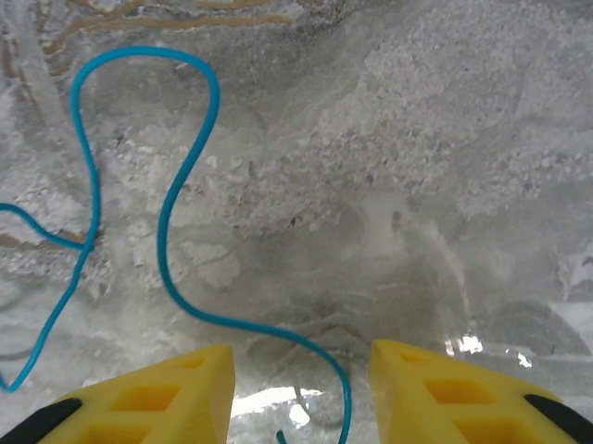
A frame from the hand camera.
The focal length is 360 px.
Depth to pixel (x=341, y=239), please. In camera coordinates, pixel (x=341, y=239) has a depth of 0.096 metres.
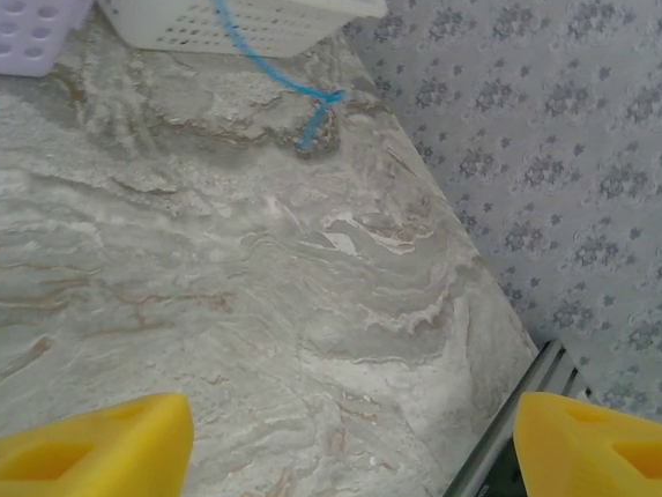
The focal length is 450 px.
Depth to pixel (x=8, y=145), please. In camera coordinates, pixel (x=8, y=145) has a depth of 0.243 metres.
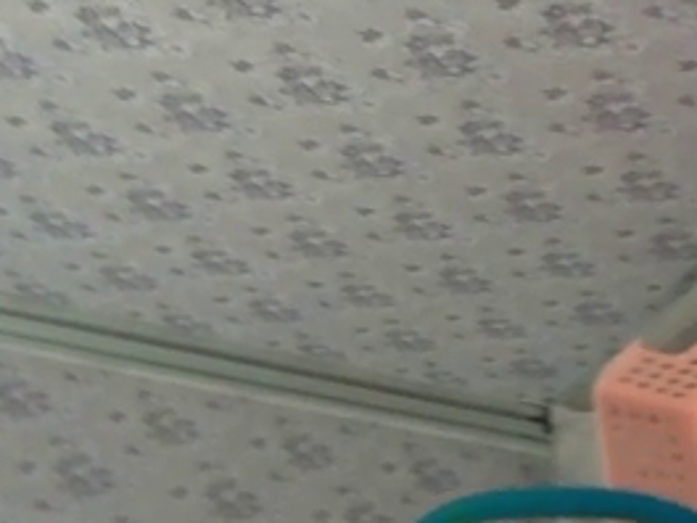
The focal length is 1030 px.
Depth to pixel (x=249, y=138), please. In camera coordinates, pixel (x=249, y=138) has a depth of 0.722 metres.
